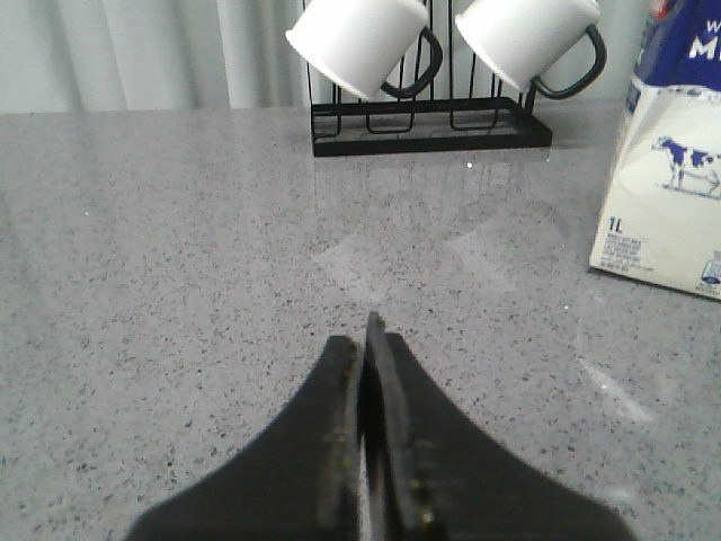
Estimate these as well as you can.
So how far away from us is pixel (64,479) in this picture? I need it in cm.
approx. 21.3 cm
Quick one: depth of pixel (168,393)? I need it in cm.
approx. 25.2 cm
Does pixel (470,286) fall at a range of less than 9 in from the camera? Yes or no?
no
